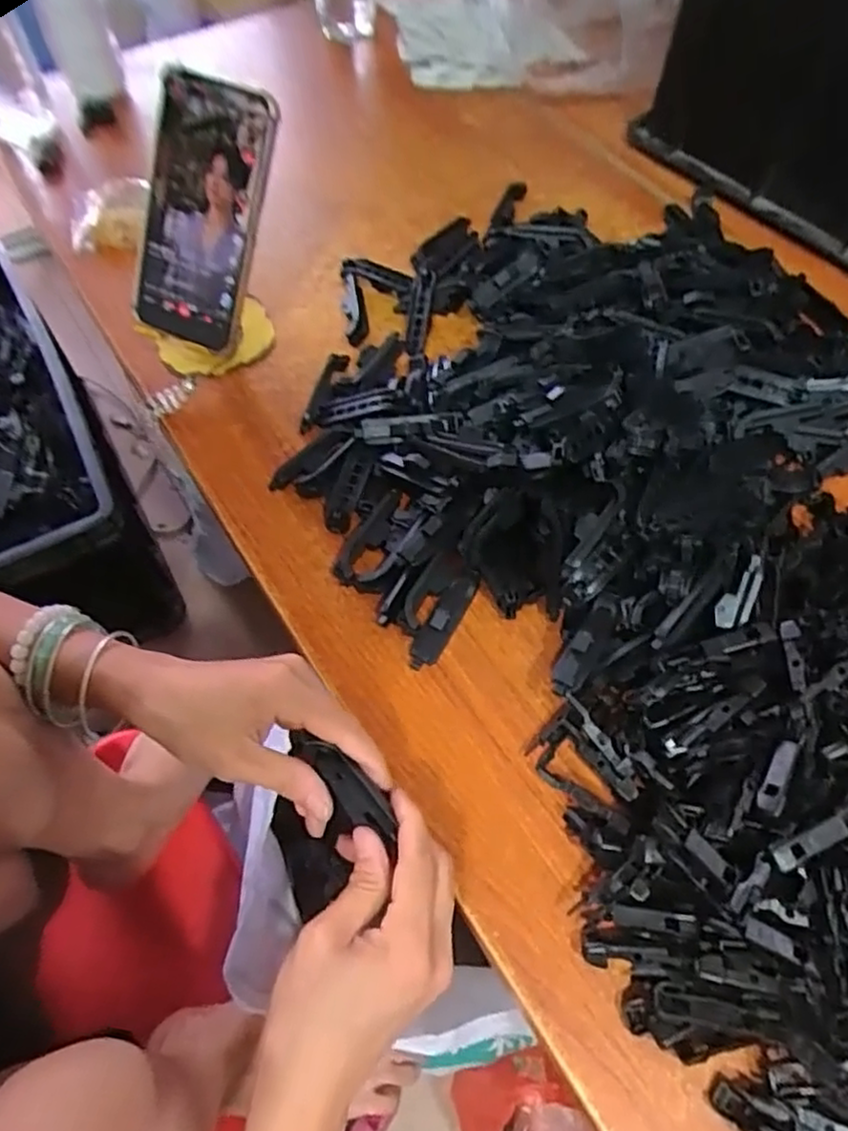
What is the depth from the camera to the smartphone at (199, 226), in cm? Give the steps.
Opposite edges: (225, 80), (174, 338)
Actual size across the view ≈ 18.3 cm
Size in pixels = √((225 − 174)² + (338 − 80)²) = 263 px
Focal length ≈ 680 px
Depth = focal length × actual size / size in pixels = 680 × 18.3 / 263 = 47.3 cm
